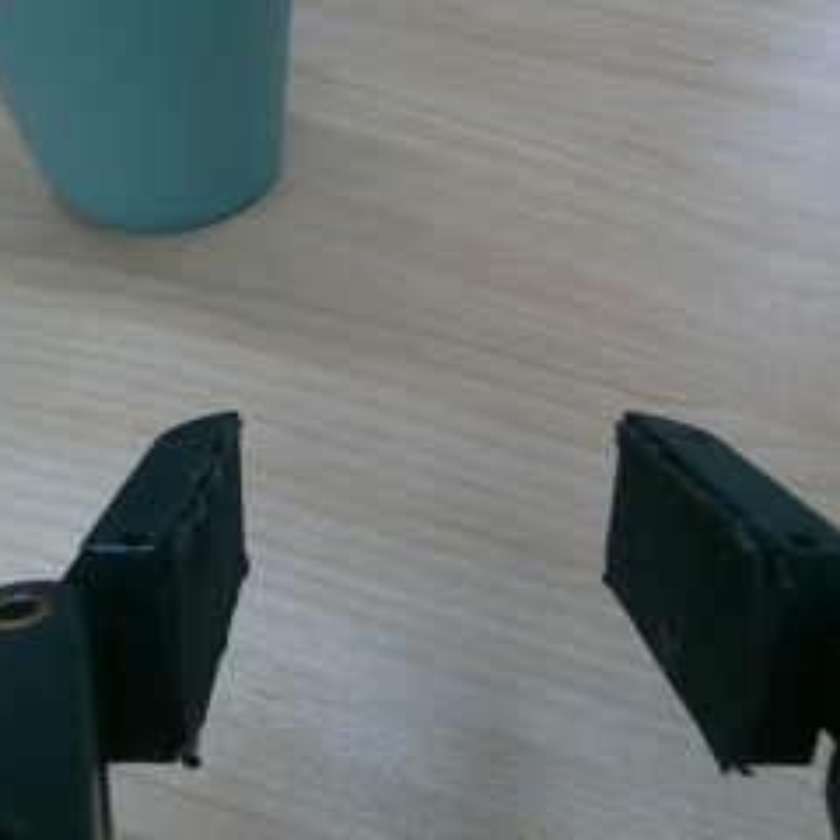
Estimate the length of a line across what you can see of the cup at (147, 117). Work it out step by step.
Real size ≈ 6.7 cm
Opposite edges: (12, 117), (285, 117)
Size in pixels = 285 - 12 = 273 px
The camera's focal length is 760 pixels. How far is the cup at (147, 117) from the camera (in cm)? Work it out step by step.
Depth = focal length × real size / size in pixels = 760 × 6.7 / 273 = 18.7 cm
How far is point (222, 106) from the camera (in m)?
0.180
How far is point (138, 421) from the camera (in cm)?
17.2
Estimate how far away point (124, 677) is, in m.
0.072
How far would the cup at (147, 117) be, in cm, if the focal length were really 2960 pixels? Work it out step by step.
Depth = focal length × real size / size in pixels = 2960 × 6.7 / 273 = 72.6 cm
